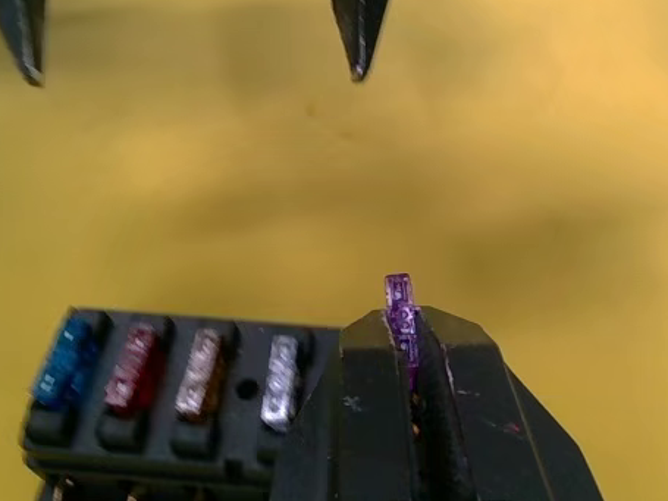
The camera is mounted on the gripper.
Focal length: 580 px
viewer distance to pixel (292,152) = 18.7cm
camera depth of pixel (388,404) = 6.6cm
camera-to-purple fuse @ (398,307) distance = 10.4cm
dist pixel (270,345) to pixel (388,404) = 6.5cm
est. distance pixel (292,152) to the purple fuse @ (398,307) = 9.6cm
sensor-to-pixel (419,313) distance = 9.9cm
